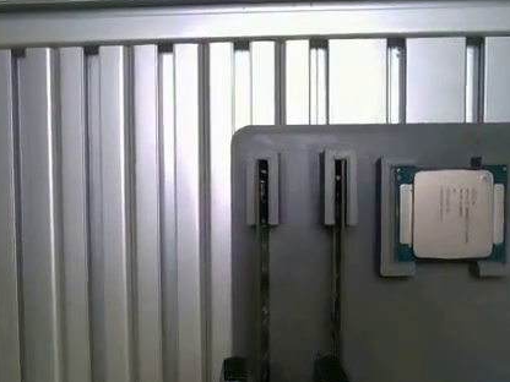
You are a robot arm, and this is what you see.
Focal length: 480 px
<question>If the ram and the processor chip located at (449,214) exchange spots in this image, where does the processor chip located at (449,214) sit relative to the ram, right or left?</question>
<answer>Left</answer>
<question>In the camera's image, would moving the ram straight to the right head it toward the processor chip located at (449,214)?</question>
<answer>Yes</answer>
